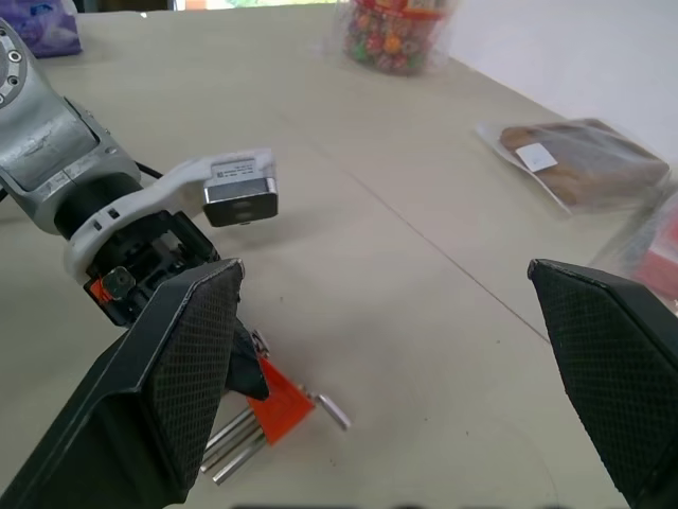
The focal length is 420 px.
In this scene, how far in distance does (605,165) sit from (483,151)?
139 millimetres

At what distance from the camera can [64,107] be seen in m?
0.21

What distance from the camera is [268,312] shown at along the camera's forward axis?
0.921 ft

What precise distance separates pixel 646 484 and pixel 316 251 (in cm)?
27.8

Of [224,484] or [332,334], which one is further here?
[332,334]

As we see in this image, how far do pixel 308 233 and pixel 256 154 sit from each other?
0.417 ft

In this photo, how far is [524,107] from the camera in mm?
635

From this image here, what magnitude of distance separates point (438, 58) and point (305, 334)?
0.59 metres

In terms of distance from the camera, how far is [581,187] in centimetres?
45.5

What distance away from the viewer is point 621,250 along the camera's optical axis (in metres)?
0.38

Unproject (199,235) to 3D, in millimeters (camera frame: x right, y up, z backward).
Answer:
(-66, 9, -208)

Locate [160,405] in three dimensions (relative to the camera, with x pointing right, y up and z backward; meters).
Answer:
(-0.025, -0.022, -0.061)

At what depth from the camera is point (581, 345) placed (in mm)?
81

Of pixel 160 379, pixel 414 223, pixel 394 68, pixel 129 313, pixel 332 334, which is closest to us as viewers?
pixel 160 379

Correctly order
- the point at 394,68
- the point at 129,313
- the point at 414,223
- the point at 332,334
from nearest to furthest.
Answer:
the point at 129,313
the point at 332,334
the point at 414,223
the point at 394,68

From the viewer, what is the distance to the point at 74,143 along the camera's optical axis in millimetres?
206

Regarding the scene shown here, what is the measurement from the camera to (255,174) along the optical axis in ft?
0.73

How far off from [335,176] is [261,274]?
15.5 cm

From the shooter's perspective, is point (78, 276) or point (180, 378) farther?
point (78, 276)

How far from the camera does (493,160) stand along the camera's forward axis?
19.25 inches

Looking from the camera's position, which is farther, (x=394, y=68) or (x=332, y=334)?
(x=394, y=68)

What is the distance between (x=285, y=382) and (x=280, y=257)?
110 mm

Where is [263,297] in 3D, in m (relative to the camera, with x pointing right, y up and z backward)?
(-0.048, -0.030, -0.290)
